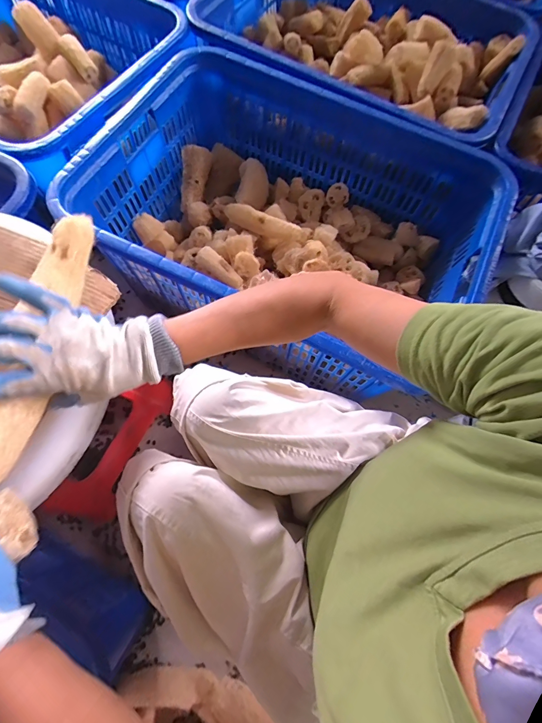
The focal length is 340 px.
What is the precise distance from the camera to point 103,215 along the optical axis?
759mm

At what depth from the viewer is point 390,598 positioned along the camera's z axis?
0.255 meters

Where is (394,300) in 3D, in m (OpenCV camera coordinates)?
(0.124, -0.061, 0.345)

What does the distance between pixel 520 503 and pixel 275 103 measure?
991mm

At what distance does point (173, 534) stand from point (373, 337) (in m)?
0.311

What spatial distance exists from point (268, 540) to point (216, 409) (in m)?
0.172

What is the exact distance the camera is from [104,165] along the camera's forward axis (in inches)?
28.15

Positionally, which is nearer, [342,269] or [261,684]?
[261,684]

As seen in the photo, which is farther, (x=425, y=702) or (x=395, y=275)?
(x=395, y=275)

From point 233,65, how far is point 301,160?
26.3cm

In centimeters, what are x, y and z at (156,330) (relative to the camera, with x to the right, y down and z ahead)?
(-11.7, -3.2, 35.1)

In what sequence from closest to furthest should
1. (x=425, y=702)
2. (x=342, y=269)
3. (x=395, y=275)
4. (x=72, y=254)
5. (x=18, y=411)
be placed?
(x=425, y=702) < (x=18, y=411) < (x=72, y=254) < (x=342, y=269) < (x=395, y=275)

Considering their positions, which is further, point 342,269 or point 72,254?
point 342,269

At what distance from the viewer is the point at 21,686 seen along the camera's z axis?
0.257 metres

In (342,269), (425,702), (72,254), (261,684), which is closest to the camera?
(425,702)

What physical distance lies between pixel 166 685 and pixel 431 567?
74.2 centimetres

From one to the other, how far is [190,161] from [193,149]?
29 millimetres

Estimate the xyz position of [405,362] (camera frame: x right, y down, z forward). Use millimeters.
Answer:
(119, 1, 302)

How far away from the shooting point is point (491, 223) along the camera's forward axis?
721 mm

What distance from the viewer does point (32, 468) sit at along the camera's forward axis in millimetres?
375

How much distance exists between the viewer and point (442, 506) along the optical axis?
0.804 feet

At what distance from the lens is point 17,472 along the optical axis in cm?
36.4

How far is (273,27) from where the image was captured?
101.7 cm
